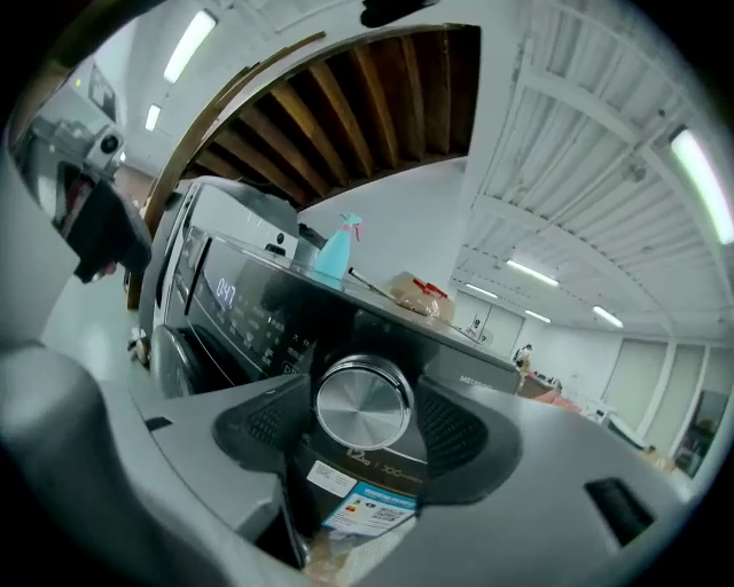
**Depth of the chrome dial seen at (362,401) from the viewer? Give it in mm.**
around 88 millimeters

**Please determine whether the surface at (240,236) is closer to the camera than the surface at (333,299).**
nope

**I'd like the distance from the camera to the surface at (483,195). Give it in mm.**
around 2173 millimeters

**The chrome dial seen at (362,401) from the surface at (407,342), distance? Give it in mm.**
around 49 millimeters

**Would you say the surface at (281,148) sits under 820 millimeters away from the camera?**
nope

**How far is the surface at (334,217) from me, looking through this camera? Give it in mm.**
around 1893 millimeters

